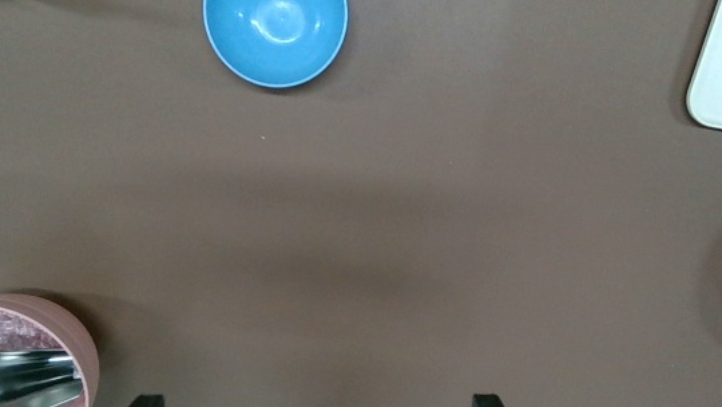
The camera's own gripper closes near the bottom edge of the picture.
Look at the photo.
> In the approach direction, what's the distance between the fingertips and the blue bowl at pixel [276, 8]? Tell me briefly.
Approximately 37.0 centimetres.
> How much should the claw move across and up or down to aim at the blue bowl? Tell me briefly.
Approximately 6.7 centimetres left and 23.0 centimetres up.
